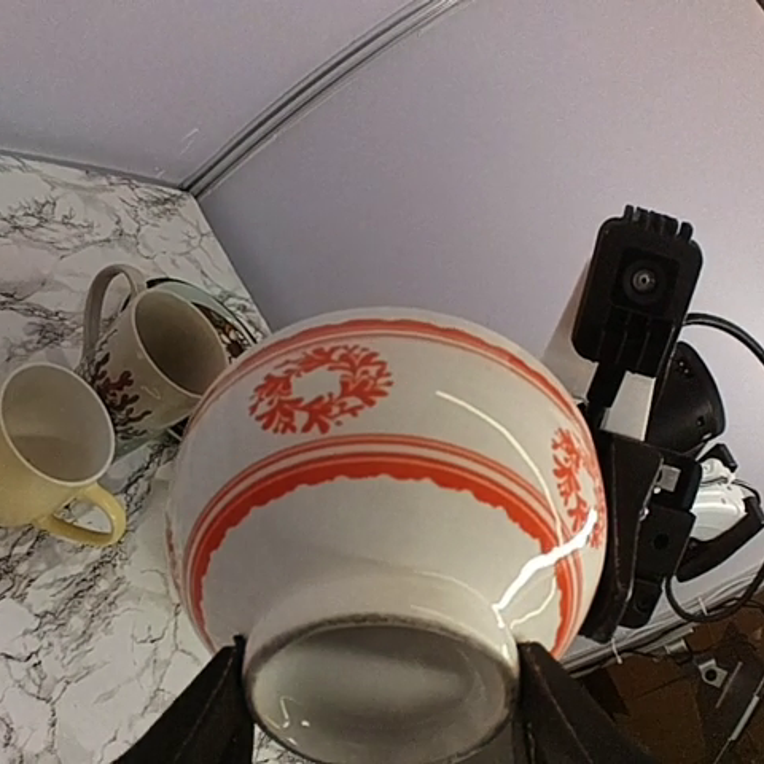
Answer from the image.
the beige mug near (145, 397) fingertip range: 0.288 m
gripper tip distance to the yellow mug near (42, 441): 0.319 m
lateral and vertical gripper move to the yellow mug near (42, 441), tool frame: 0.228 m to the left and 0.075 m down
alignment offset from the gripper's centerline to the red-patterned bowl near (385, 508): 0.001 m to the right and 0.033 m up
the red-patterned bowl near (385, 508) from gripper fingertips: 0.034 m
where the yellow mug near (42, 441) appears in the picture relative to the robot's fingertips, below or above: above
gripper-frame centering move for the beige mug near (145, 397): 0.154 m to the left and 0.054 m down
